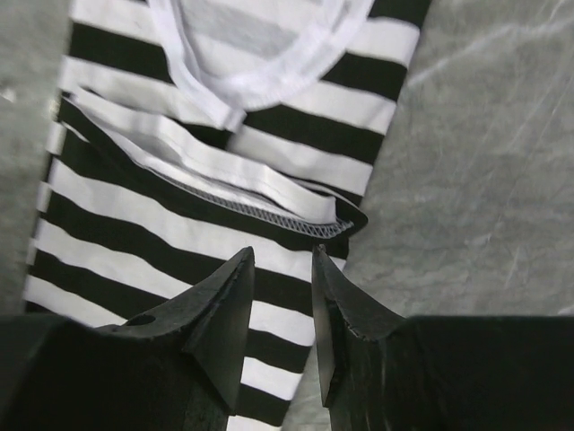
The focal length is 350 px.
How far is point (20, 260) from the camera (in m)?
0.23
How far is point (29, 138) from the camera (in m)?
0.22
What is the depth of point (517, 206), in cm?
22.1
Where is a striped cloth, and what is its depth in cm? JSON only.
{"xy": [156, 189], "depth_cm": 18.9}
